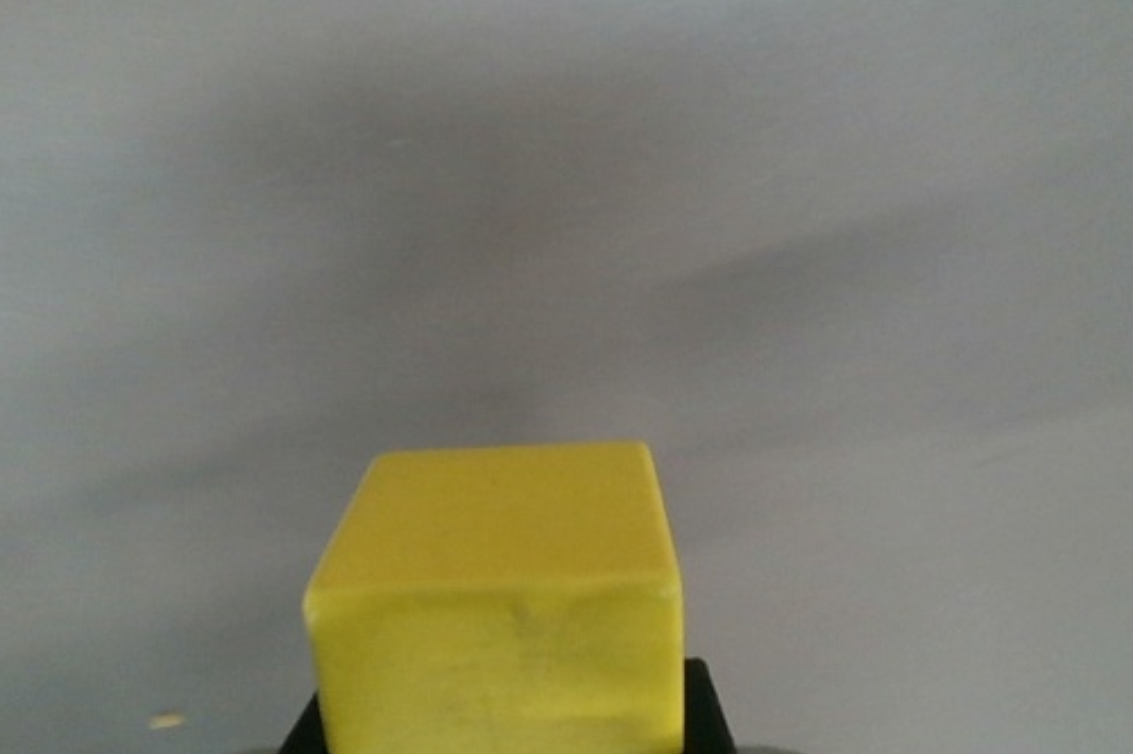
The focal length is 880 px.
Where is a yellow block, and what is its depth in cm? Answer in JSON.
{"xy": [495, 614], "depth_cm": 11.5}
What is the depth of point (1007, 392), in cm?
22.4
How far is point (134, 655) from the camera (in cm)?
26.3
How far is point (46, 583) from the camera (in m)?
0.254
